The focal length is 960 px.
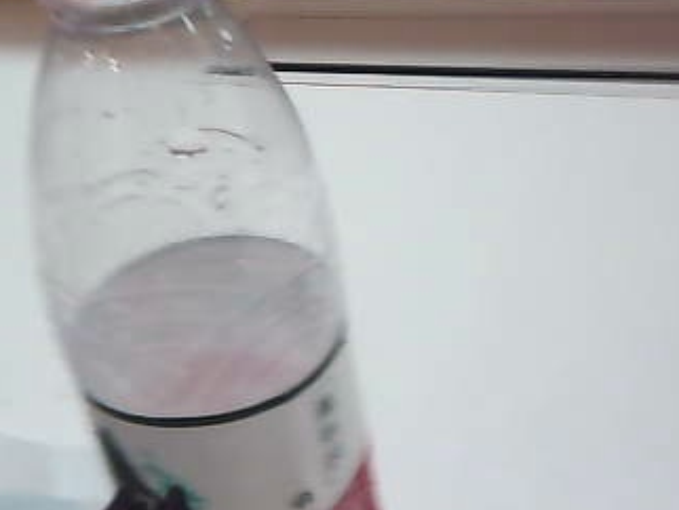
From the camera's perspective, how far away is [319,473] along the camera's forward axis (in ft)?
0.688

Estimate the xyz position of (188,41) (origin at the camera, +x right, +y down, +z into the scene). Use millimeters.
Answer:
(-27, -38, 168)

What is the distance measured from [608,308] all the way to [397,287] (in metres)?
0.085

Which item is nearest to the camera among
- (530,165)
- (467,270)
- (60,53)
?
(60,53)

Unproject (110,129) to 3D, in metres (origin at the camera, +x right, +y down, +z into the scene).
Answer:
(-0.041, -0.023, 0.170)

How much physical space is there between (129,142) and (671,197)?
13.47 inches

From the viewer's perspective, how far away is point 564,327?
1.287 ft

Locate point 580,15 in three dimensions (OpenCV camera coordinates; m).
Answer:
(0.157, -0.157, 0.634)

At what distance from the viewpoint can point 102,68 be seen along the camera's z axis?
0.544 feet

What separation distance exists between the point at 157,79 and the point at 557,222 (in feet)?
1.023

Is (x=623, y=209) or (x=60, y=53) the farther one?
(x=623, y=209)

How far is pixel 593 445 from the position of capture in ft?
1.126

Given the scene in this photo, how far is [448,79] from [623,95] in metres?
0.101

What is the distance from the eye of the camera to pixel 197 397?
0.191m

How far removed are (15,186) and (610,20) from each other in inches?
15.25

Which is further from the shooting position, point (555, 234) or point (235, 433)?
point (555, 234)

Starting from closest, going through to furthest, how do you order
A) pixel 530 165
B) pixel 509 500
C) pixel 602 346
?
pixel 509 500
pixel 602 346
pixel 530 165

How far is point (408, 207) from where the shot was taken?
0.473 m

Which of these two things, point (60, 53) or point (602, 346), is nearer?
point (60, 53)

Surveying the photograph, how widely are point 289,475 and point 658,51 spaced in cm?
45.7

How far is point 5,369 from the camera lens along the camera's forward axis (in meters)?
0.407

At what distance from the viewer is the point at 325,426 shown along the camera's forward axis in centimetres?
20.6

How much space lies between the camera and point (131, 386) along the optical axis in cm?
18.8
